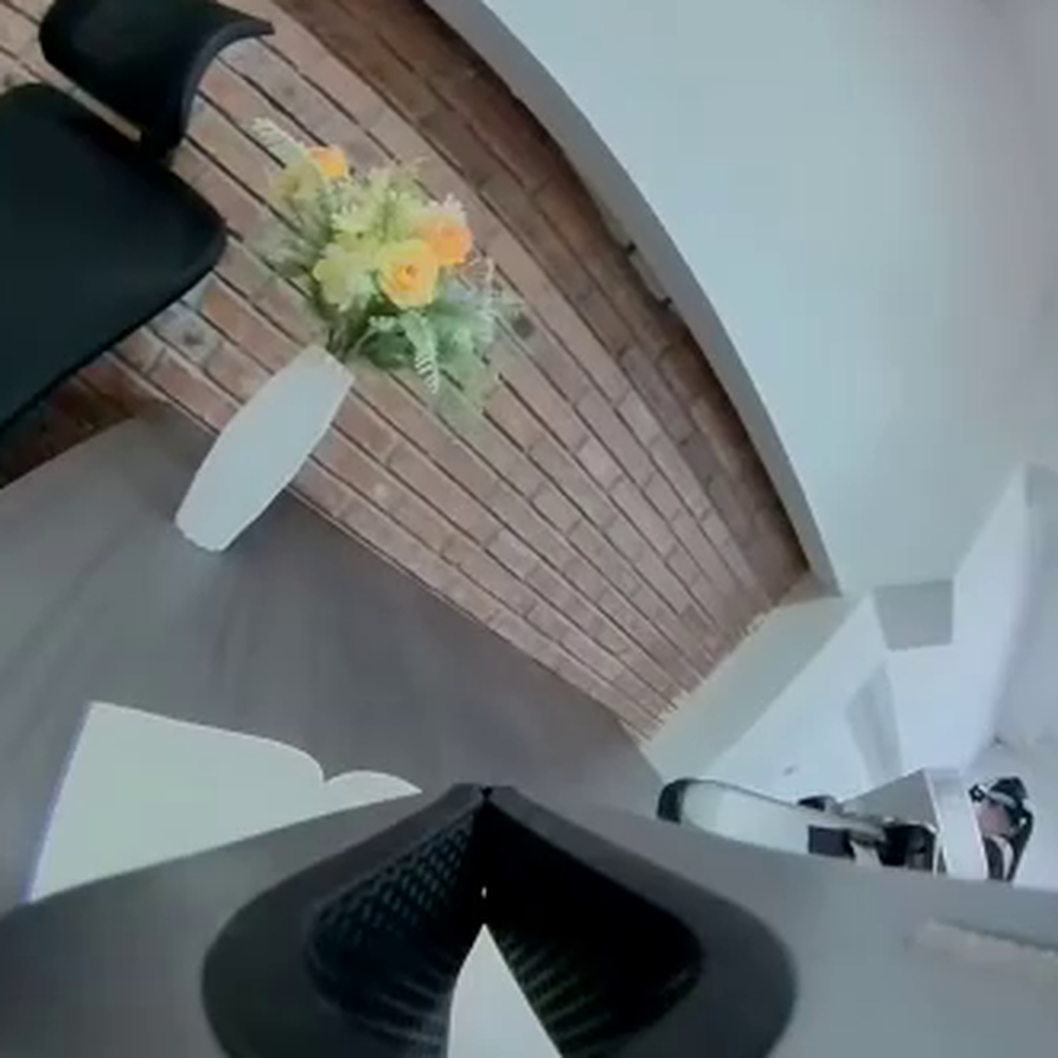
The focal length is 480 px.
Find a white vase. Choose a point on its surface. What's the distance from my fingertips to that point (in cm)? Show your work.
Where the fingertips would meet: at (505, 787), depth ≈ 11.0 cm
White vase: at (270, 439), depth ≈ 42.0 cm
Forward = object depth − fingertip depth = 42.0 − 11.0 = 31.0 cm
Right of the fingertips ≈ -19.5 cm
Down from the fingertips ≈ -17.2 cm
Distance = √(forward² + right² + down²) = √(31.0² + (-19.5)² + (-17.2)²) = 40.5 cm
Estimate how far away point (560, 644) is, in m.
1.016
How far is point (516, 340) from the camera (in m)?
0.735
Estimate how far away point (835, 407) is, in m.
0.804
